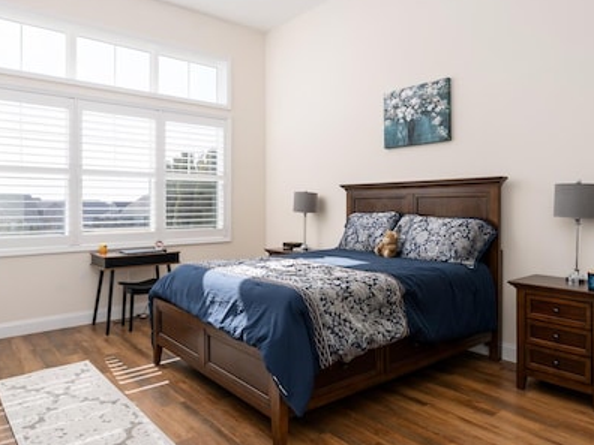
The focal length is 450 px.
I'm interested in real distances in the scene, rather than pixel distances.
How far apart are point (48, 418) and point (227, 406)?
37.4 inches

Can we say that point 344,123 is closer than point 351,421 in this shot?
No

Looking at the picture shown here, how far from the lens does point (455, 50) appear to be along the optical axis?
12.0ft

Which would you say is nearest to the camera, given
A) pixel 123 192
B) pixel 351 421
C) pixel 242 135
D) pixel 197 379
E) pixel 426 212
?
pixel 351 421

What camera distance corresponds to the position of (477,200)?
353 cm

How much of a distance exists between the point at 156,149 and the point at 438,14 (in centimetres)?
305

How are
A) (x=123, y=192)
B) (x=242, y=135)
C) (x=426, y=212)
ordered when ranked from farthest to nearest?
(x=242, y=135) > (x=123, y=192) > (x=426, y=212)

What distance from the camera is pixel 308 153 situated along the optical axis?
512 centimetres

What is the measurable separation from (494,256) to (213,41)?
12.5 feet

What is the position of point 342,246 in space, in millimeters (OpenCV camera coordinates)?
(420, 215, 4192)

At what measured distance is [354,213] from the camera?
4385mm

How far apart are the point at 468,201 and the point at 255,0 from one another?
10.2 feet

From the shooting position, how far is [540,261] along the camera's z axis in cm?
325

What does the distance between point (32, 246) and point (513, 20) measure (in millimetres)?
4402

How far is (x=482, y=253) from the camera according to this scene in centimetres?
337

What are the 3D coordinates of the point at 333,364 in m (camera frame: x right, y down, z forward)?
(0.19, 0.74, 2.39)

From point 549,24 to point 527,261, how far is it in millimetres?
1683

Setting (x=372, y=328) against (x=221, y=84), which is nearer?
(x=372, y=328)

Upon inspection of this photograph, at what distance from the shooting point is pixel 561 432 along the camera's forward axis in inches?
92.8

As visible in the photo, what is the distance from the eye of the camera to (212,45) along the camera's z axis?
5143 millimetres

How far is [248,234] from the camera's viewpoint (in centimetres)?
563

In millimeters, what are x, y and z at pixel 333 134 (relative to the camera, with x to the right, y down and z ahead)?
(390, -950, 4794)

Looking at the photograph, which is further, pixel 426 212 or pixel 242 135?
pixel 242 135
